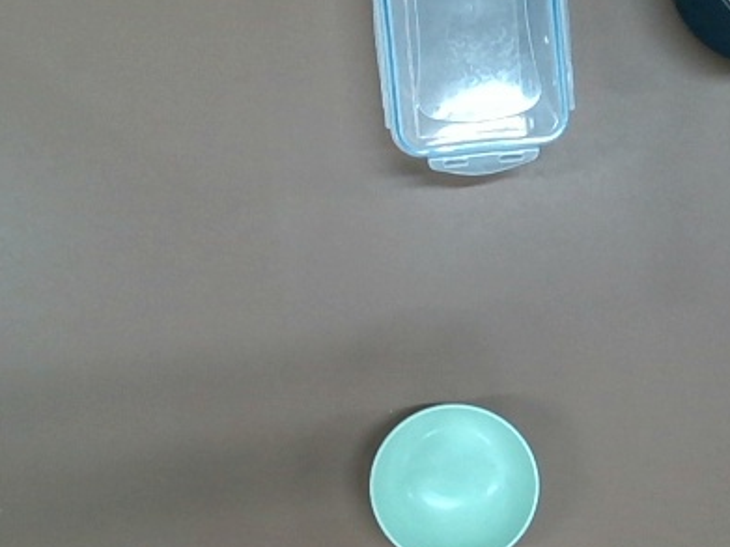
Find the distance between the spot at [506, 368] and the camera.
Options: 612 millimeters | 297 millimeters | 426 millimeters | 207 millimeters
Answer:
612 millimeters
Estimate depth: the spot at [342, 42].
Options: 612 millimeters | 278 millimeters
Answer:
612 millimeters
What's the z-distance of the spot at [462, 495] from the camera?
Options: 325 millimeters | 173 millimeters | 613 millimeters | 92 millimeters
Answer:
613 millimeters
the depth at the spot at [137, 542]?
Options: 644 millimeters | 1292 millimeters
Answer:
644 millimeters
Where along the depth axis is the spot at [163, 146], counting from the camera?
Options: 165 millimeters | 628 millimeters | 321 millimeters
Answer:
628 millimeters
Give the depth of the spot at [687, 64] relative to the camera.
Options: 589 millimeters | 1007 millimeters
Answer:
589 millimeters
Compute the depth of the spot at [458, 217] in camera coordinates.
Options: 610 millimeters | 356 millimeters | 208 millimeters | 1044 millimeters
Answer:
610 millimeters
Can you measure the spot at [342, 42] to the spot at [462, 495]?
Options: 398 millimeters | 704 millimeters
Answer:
398 millimeters
